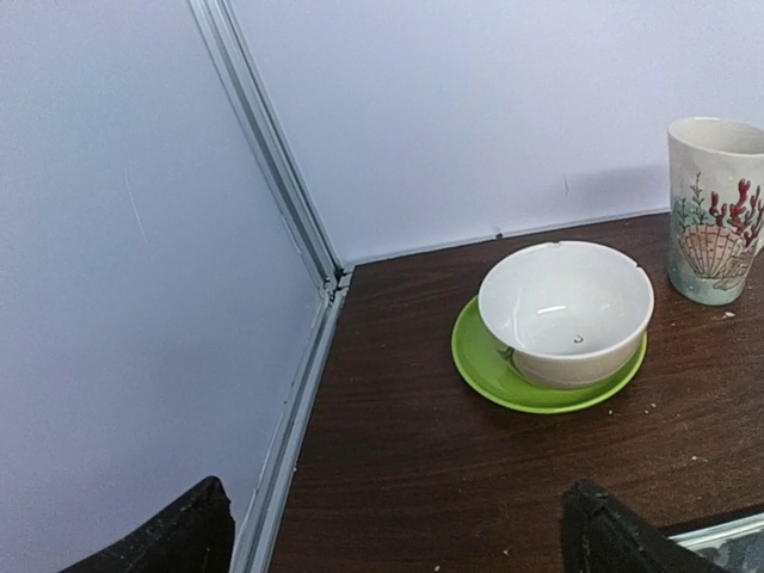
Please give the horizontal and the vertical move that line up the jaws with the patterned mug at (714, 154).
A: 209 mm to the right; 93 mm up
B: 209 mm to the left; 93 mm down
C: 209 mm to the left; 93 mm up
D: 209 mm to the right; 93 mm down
A: 209 mm to the right; 93 mm up
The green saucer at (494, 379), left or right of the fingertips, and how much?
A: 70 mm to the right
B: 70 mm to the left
A: 70 mm to the right
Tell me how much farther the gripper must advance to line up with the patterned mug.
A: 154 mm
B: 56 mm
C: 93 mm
A: 154 mm
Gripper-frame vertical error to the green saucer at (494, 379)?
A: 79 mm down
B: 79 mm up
A: 79 mm down
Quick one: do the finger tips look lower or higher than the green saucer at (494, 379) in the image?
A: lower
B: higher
A: lower
